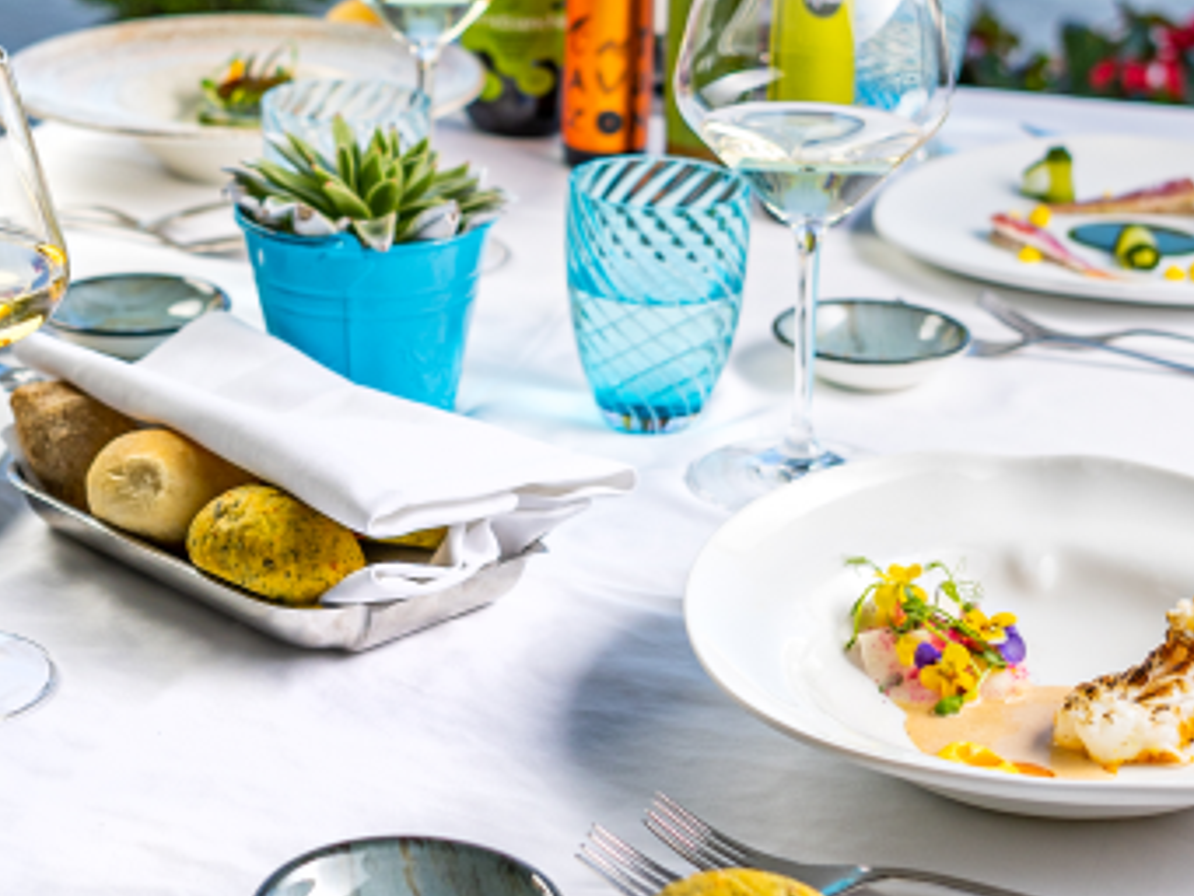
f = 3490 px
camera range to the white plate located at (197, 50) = 194 cm
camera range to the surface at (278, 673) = 122 cm
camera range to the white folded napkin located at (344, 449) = 124 cm
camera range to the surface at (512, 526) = 126 cm
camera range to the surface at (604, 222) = 142 cm
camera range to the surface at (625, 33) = 176 cm
